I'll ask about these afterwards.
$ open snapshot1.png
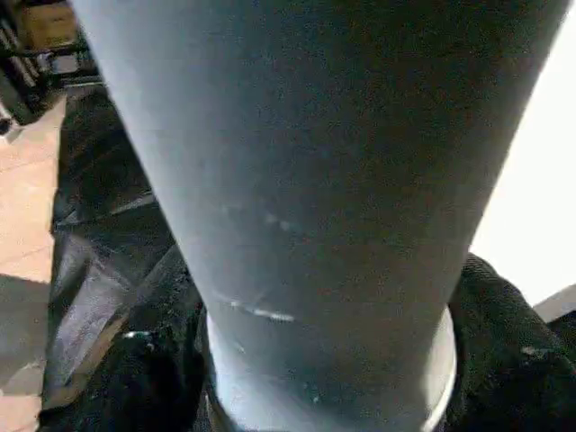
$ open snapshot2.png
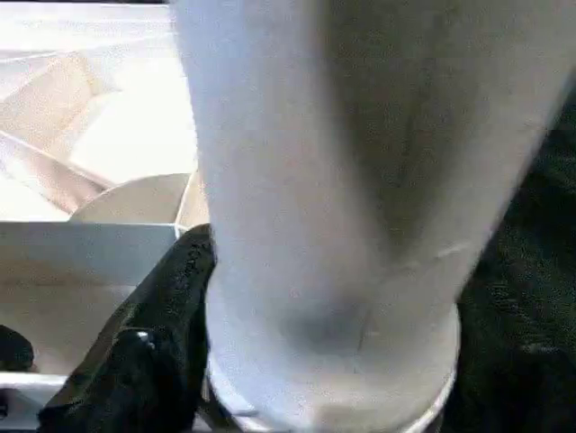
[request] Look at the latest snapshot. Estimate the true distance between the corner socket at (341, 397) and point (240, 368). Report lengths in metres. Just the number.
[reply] 0.021
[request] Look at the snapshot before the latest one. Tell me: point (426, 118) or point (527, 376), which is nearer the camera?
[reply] point (426, 118)
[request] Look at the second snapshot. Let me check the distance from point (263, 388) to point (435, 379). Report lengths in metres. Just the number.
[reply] 0.035
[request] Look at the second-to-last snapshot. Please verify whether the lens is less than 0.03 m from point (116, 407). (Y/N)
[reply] N.
